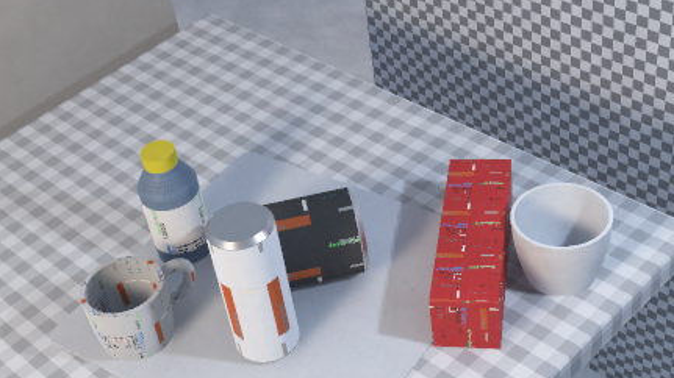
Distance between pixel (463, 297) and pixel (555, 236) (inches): 5.5
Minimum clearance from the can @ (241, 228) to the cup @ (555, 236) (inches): 7.3
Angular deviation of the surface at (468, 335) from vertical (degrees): 0
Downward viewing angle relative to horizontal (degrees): 40
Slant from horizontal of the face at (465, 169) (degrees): 0
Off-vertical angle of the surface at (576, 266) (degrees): 8
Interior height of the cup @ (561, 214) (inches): 2.4
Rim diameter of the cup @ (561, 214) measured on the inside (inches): 2.9
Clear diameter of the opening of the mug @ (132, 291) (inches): 2.4
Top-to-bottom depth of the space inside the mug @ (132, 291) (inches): 2.2
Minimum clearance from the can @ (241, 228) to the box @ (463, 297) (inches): 4.3
